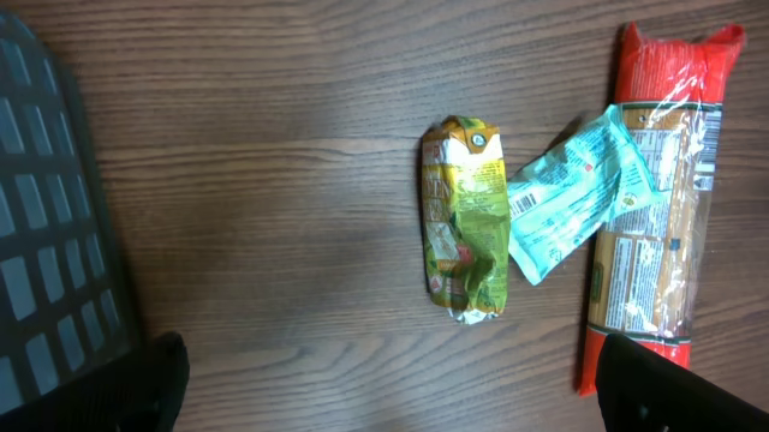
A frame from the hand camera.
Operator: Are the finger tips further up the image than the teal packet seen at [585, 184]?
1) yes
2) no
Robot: 2
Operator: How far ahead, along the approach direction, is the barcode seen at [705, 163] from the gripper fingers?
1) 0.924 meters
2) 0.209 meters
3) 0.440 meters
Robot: 2
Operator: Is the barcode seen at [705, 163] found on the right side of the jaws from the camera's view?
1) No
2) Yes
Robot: 2
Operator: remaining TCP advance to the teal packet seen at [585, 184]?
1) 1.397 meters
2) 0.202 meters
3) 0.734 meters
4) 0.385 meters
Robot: 2
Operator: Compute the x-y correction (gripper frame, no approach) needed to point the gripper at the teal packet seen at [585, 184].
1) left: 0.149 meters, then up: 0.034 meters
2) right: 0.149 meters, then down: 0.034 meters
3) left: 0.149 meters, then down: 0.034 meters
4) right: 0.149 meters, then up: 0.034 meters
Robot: 2
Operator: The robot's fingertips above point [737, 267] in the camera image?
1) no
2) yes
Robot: 1
